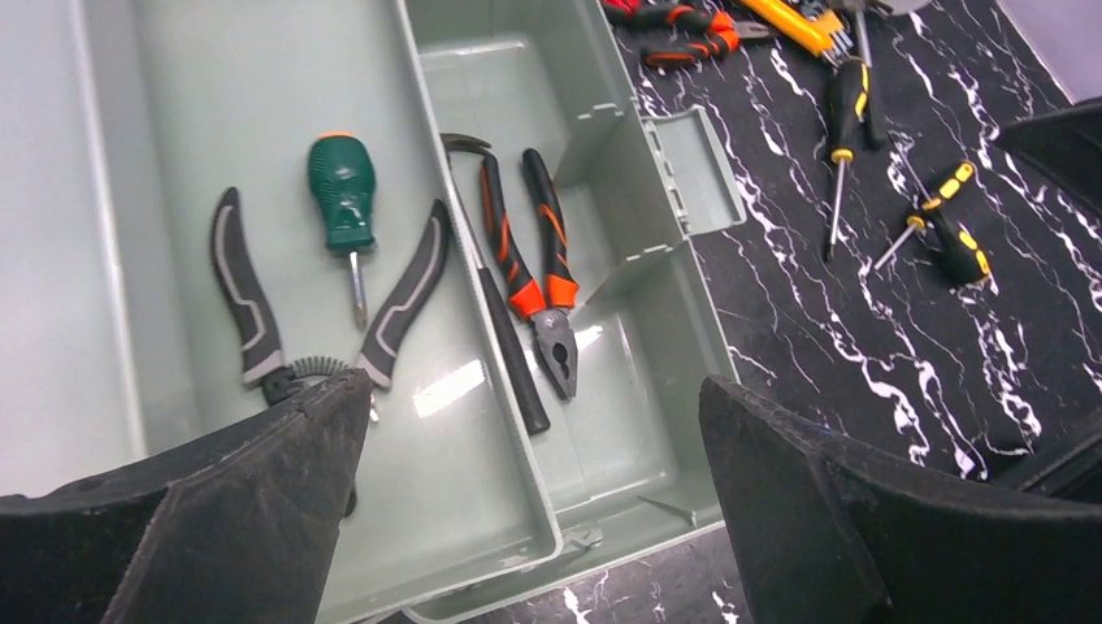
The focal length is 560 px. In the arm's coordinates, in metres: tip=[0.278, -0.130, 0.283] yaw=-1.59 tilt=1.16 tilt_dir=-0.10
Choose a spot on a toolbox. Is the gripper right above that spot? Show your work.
Toolbox: at (499, 512)
Going straight down, the gripper lands at: (489, 427)
Offset right in the picture ≈ 0.006 m
Offset up in the picture ≈ -0.040 m
Picture right, in the arm's axes = (cos(yaw), sin(yaw)) = (cos(-1.59), sin(-1.59)) = (-0.019, -1.000)
Picture up, in the arm's axes = (-sin(yaw), cos(yaw)) = (1.000, -0.019)
Move = offset right × picture right + offset up × picture up = 0.006 × (-0.019, -1.000) + (-0.040) × (1.000, -0.019) = (-0.040, -0.005) m
Target = tip + move = (0.278, -0.130) + (-0.040, -0.005) = (0.238, -0.135) m
Distance to move = √((-0.040)² + (-0.005)²) = 0.040 m
Lined up (within 0.02 m)? 0.040 ≥ 0.02, so no
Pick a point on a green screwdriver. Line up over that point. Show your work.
Green screwdriver: at (338, 165)
Going straight down, the gripper lands at: (489, 427)
Offset right in the picture ≈ -0.079 m
Offset up in the picture ≈ 0.124 m
Picture right, in the arm's axes = (cos(yaw), sin(yaw)) = (cos(-1.59), sin(-1.59)) = (-0.019, -1.000)
Picture up, in the arm's axes = (-sin(yaw), cos(yaw)) = (1.000, -0.019)
Move = offset right × picture right + offset up × picture up = -0.079 × (-0.019, -1.000) + 0.124 × (1.000, -0.019) = (0.126, 0.077) m
Target = tip + move = (0.278, -0.130) + (0.126, 0.077) = (0.404, -0.053) m
Distance to move = √(0.126² + 0.077²) = 0.148 m
Lined up before moving (within 0.02 m)? 0.148 ≥ 0.02, so no
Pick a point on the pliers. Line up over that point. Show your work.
Pliers: at (671, 57)
Going straight down, the gripper lands at: (489, 427)
Offset right in the picture ≈ 0.164 m
Offset up in the picture ≈ 0.337 m
Picture right, in the arm's axes = (cos(yaw), sin(yaw)) = (cos(-1.59), sin(-1.59)) = (-0.019, -1.000)
Picture up, in the arm's axes = (-sin(yaw), cos(yaw)) = (1.000, -0.019)
Move = offset right × picture right + offset up × picture up = 0.164 × (-0.019, -1.000) + 0.337 × (1.000, -0.019) = (0.334, -0.170) m
Target = tip + move = (0.278, -0.130) + (0.334, -0.170) = (0.612, -0.300) m
Distance to move = √(0.334² + (-0.170)²) = 0.375 m
Lined up before moving (within 0.02 m)? 0.375 ≥ 0.02, so no
